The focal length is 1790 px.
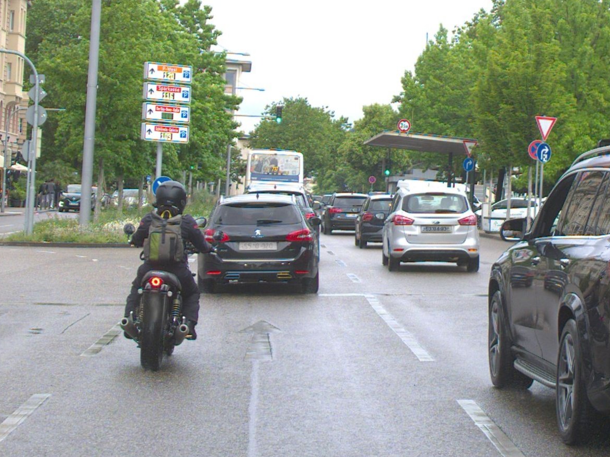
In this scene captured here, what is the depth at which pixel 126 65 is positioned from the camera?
172 ft

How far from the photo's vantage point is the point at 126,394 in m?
13.3

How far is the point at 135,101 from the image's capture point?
52.2 m

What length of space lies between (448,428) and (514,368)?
2.15 meters

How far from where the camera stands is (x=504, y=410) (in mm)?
12605

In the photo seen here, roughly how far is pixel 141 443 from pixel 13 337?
24.2 feet

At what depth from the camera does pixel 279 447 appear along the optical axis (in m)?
10.6

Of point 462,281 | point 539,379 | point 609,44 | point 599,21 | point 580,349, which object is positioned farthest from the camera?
point 609,44

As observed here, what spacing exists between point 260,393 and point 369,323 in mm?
7187

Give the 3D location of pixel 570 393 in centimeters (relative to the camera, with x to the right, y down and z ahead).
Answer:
(166, 103, 1122)

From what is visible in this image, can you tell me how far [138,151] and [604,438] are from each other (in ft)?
147

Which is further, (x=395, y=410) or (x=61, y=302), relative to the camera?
(x=61, y=302)

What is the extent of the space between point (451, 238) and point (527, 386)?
1938cm

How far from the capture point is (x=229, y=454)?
10406mm

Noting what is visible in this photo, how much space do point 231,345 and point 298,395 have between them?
3962 millimetres

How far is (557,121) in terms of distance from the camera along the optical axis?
53339mm

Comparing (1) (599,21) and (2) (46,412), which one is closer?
(2) (46,412)

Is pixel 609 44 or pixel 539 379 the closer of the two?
pixel 539 379

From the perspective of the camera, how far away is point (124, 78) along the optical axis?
51.7m

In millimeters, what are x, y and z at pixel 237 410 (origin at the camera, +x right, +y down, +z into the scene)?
(-463, 1248, 12346)

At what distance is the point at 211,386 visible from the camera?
13.8 metres

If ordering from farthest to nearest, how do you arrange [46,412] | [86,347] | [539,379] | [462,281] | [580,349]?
[462,281], [86,347], [539,379], [46,412], [580,349]

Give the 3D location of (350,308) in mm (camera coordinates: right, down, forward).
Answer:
(593, 1030, 23052)
